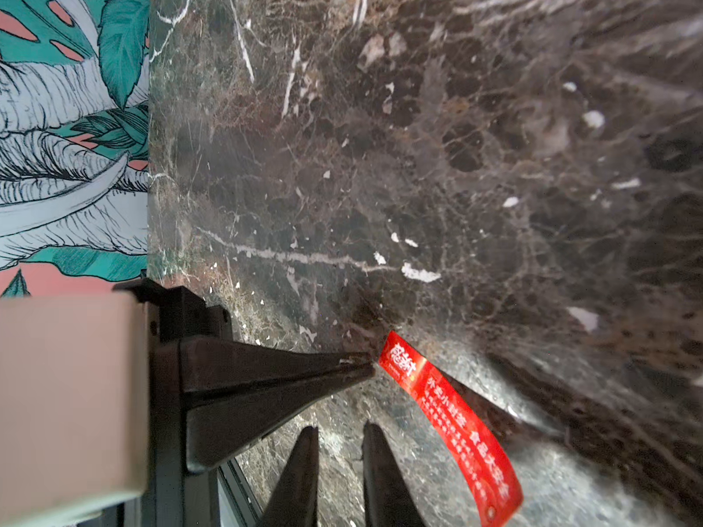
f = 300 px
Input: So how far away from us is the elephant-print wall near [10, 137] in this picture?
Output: The elephant-print wall near [10, 137] sits about 405 mm away.
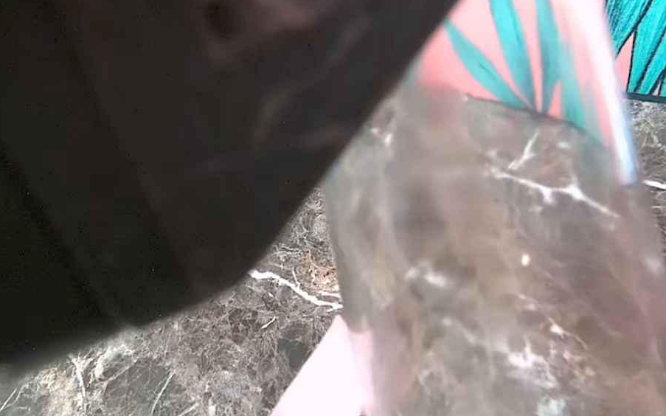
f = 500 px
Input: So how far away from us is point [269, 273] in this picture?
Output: Point [269, 273] sits about 434 mm away.
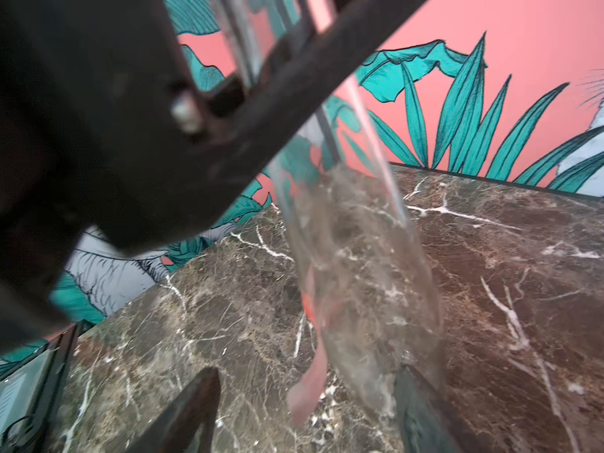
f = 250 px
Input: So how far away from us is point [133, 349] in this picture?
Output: Point [133, 349] sits about 408 mm away.
